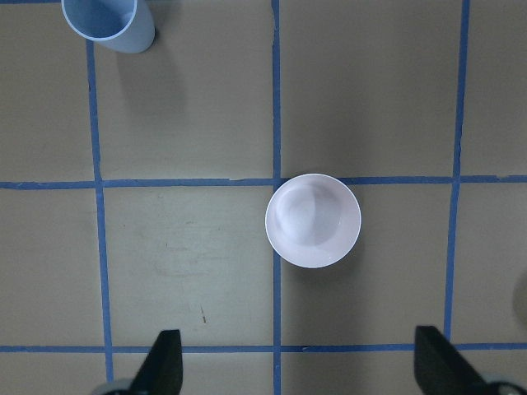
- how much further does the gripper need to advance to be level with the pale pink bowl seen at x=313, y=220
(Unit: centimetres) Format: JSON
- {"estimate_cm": 35.7}
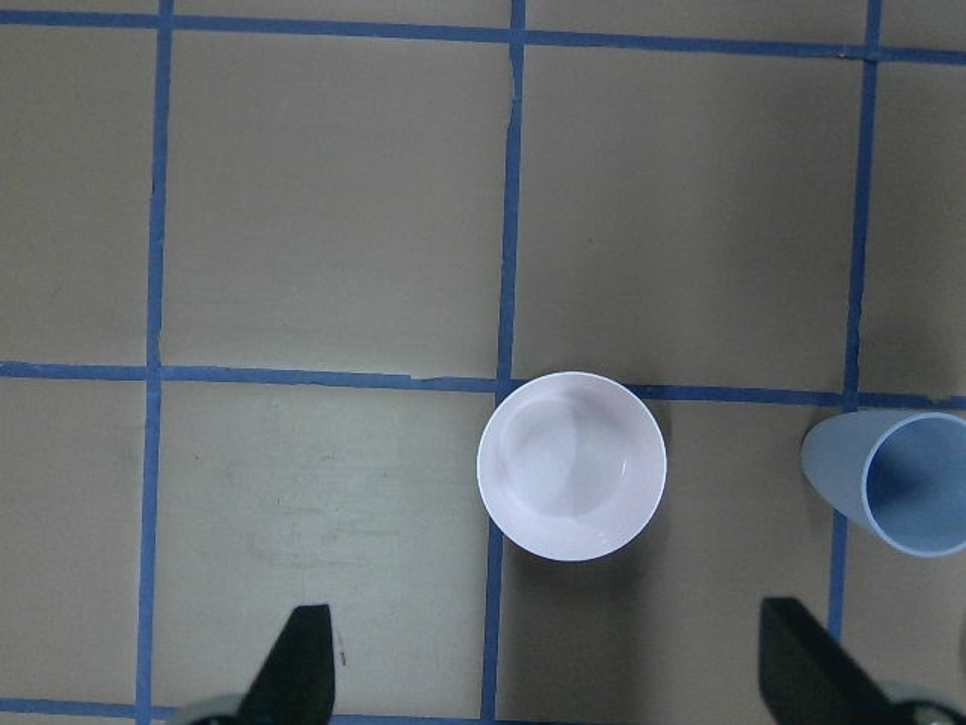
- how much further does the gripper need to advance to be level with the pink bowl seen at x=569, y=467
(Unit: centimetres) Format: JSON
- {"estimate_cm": 31.7}
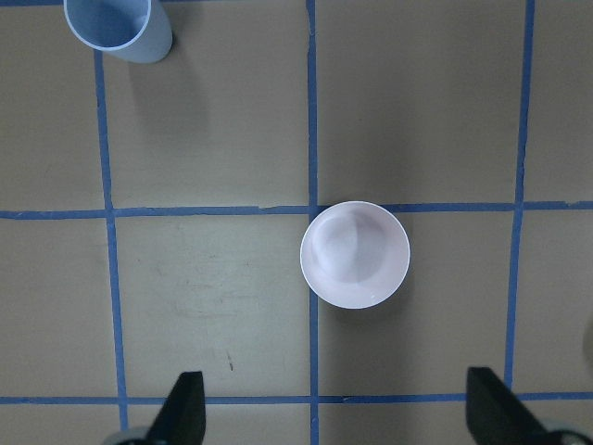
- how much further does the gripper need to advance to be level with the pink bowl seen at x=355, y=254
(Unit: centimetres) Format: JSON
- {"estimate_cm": 34.8}
